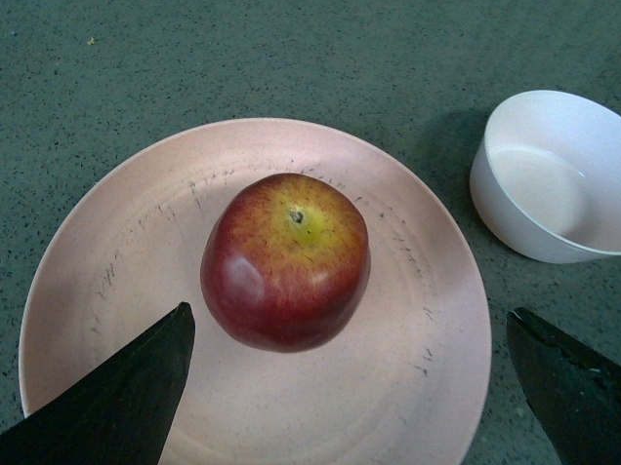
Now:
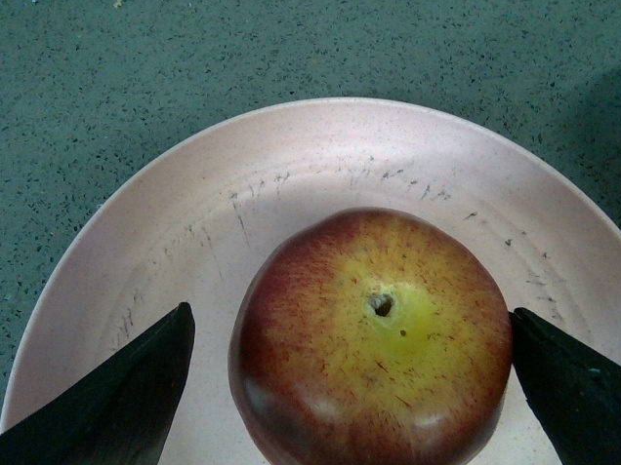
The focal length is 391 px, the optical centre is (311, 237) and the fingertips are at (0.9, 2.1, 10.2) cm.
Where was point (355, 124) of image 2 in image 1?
[280, 136]
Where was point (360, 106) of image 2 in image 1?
[284, 124]
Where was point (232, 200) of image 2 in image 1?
[191, 187]
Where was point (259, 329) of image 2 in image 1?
[228, 230]
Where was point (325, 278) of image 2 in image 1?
[265, 201]
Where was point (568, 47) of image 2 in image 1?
[421, 97]
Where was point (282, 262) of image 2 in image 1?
[240, 197]
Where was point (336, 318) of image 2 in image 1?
[272, 220]
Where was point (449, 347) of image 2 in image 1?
[332, 235]
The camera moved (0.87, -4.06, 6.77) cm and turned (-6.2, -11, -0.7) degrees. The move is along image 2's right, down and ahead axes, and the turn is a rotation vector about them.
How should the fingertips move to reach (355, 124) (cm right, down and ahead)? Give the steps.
Match in image 1: (280, 136)
Lens distortion: small
Without the rotation = (280, 136) rotated by (6.2, 11, 0.7) degrees = (357, 89)
Shift in y = 89 - 124 = -35 px
Pixels from centre = 89 - 237 = -148 px
Depth = (focal length · move down - pixels from centre · move ahead) / shift = (391 · (-4.06) - (-148) · 6.77) / (-35) = (-1587.46 - (-1001.96)) / (-35) = -585.5 / (-35) = 16.7 cm
Right of the camera = (x - centre x) · depth / focal length = (355 - 311) · 16.7 / 391 = 1.9 cm
Down from the camera = (y - centre y) · depth / focal length = (124 - 237) · 16.7 / 391 = -4.8 cm
Offset = (right, down, depth) - fingertips = (1.9, -4.8, 16.7) - (0.9, 2.1, 10.2) = (1.0, -6.9, 6.5) cm
Would closing now pinch that exact spot? no
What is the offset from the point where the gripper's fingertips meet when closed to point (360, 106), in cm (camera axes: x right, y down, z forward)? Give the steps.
Match in image 1: (284, 124)
Lens distortion: small
Without the rotation = (284, 124) rotated by (6.2, 11, 0.7) degrees = (362, 76)
Shift in y = 76 - 106 = -30 px
Pixels from centre = 76 - 237 = -161 px
Depth = (focal length · move down - pixels from centre · move ahead) / shift = (391 · (-4.06) - (-161) · 6.77) / (-30) = (-1587.46 - (-1089.97)) / (-30) = -497.49 / (-30) = 16.6 cm
Right of the camera = (x - centre x) · depth / focal length = (360 - 311) · 16.6 / 391 = 2.1 cm
Down from the camera = (y - centre y) · depth / focal length = (106 - 237) · 16.6 / 391 = -5.6 cm
Offset = (right, down, depth) - fingertips = (2.1, -5.6, 16.6) - (0.9, 2.1, 10.2) = (1.2, -7.7, 6.4) cm
Would closing now pinch that exact spot? no
